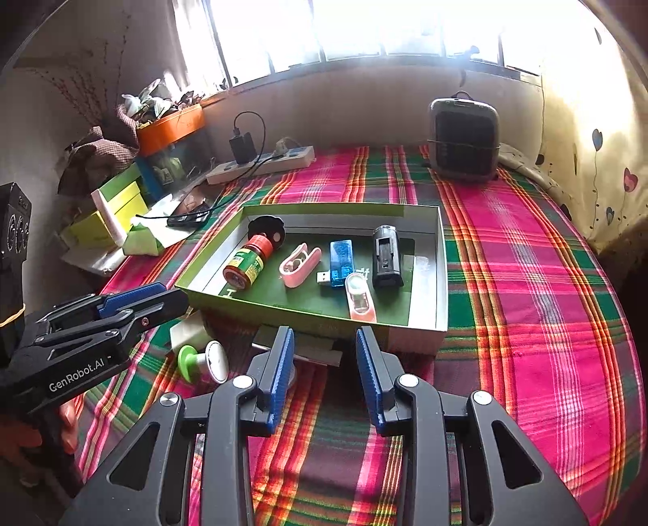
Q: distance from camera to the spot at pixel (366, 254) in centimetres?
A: 25.0 centimetres
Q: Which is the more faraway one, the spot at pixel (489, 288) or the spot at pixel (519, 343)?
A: the spot at pixel (489, 288)
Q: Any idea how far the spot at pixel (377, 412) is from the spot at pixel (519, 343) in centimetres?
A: 16.1 centimetres
